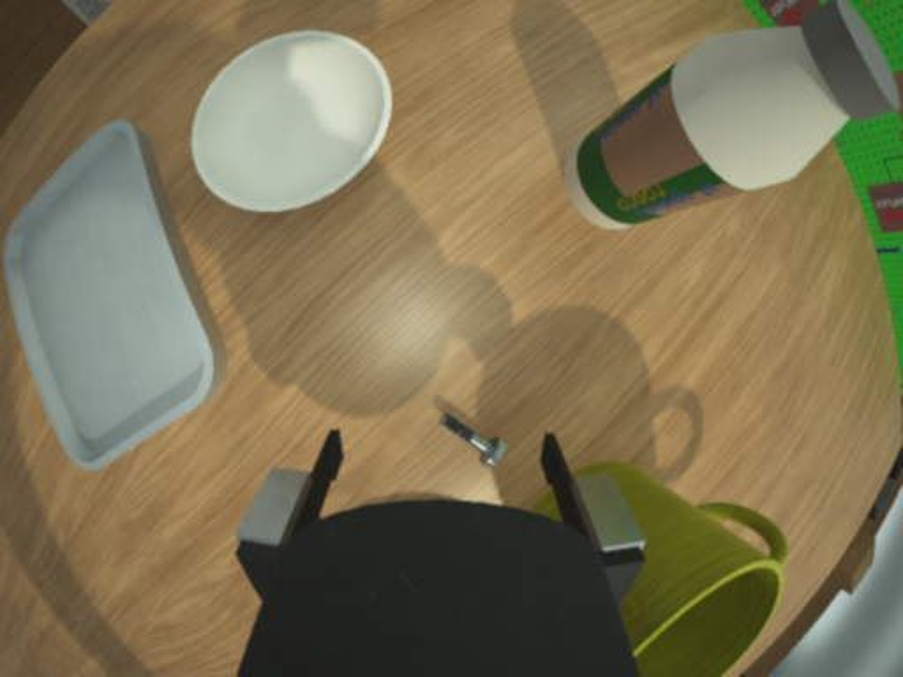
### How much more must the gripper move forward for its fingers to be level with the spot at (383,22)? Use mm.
80

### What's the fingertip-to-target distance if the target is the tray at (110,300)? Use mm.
181

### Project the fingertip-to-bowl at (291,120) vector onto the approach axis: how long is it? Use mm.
55

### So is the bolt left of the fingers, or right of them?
right

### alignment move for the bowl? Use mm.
left by 69, up by 131

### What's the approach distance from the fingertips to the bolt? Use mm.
18

